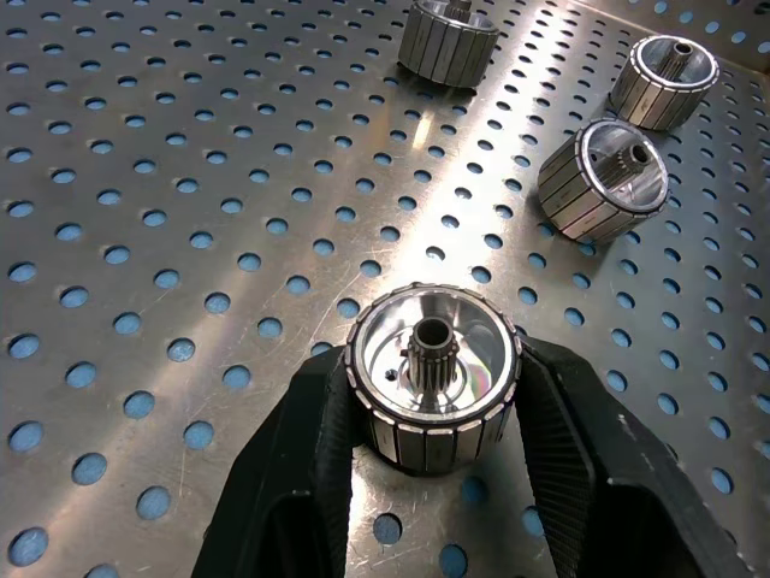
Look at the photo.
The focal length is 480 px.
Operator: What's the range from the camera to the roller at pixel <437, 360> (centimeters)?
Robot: 9.5 centimeters
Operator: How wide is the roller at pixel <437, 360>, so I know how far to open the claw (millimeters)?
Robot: 37 millimeters
